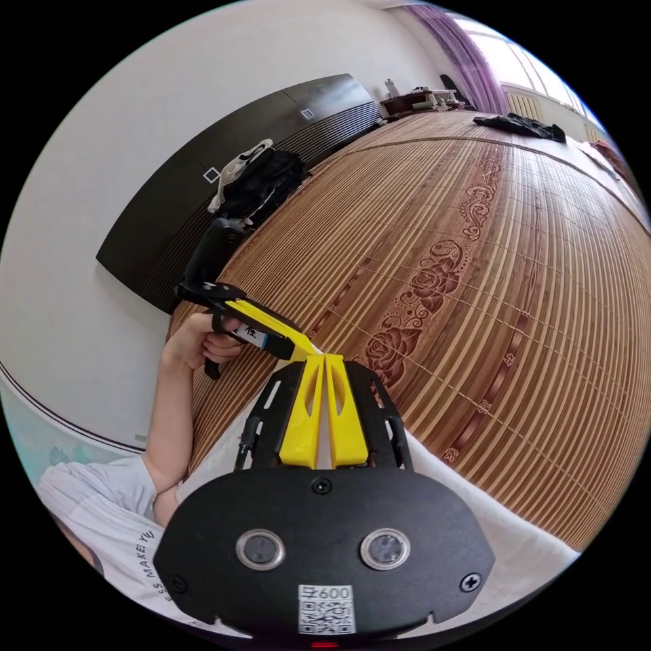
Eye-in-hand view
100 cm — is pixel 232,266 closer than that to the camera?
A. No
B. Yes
B
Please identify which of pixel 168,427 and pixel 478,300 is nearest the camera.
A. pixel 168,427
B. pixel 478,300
B
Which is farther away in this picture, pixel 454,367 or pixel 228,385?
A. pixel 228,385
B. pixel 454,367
A
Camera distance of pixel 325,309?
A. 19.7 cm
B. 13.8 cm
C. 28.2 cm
C
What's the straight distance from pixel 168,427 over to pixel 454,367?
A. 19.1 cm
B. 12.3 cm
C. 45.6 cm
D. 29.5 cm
C
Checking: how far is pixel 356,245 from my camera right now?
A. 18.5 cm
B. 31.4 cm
B
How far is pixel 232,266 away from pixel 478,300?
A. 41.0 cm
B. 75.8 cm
B
